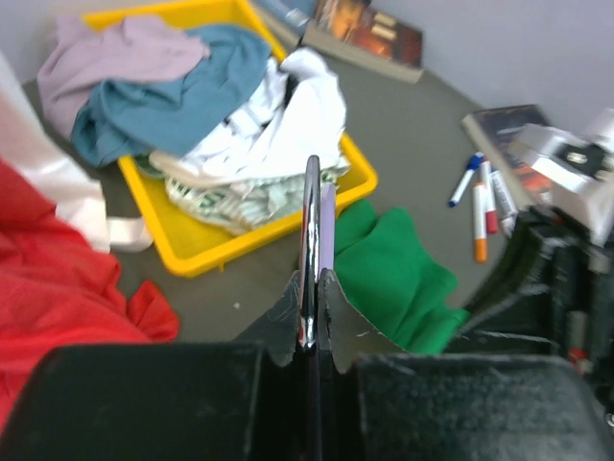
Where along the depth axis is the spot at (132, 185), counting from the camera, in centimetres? 37.0
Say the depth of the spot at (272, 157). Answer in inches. 15.8
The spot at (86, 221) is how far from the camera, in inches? 14.4
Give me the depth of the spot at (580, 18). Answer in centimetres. 52.0
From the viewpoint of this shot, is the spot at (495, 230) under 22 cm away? no
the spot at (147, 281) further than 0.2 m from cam yes
